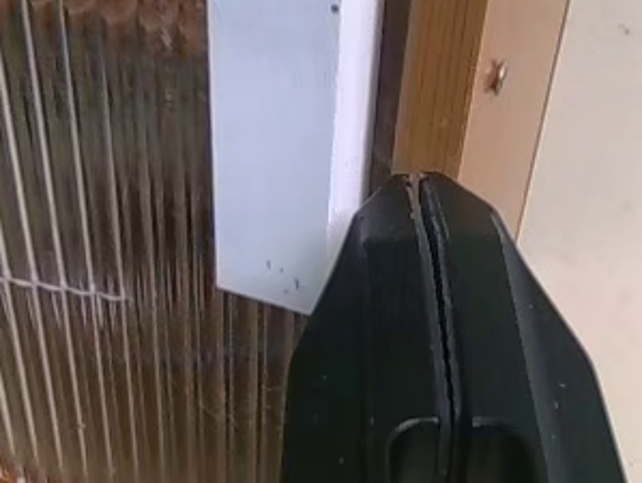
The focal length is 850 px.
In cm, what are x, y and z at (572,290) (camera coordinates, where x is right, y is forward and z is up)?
(9.0, 30.3, -1.7)

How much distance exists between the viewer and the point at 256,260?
115mm

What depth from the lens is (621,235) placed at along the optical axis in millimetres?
325

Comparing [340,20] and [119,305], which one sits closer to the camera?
[340,20]

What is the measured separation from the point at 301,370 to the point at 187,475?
0.114m

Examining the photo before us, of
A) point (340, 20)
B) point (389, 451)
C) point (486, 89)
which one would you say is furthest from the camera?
point (486, 89)

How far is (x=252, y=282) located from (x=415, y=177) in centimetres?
2.9

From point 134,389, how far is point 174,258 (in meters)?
0.039

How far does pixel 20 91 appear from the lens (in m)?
0.136

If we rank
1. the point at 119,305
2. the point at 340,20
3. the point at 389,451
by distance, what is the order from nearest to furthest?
the point at 389,451 → the point at 340,20 → the point at 119,305

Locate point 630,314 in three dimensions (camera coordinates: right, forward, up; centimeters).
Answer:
(10.7, 29.4, -2.5)

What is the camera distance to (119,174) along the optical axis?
13.8 cm

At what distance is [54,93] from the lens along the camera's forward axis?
13.4 centimetres

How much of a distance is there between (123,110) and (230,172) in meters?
0.031

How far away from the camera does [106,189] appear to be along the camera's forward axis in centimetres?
14.1

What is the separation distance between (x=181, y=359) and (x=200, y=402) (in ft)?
0.034

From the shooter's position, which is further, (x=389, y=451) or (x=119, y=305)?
(x=119, y=305)

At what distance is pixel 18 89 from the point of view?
0.446 feet

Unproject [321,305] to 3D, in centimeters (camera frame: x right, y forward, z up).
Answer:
(0.0, 8.4, -0.6)

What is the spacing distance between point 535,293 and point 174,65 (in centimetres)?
6.6

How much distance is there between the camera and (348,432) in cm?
7.0

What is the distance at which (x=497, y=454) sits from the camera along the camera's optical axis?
7.0 centimetres

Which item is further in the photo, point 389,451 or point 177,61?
point 177,61
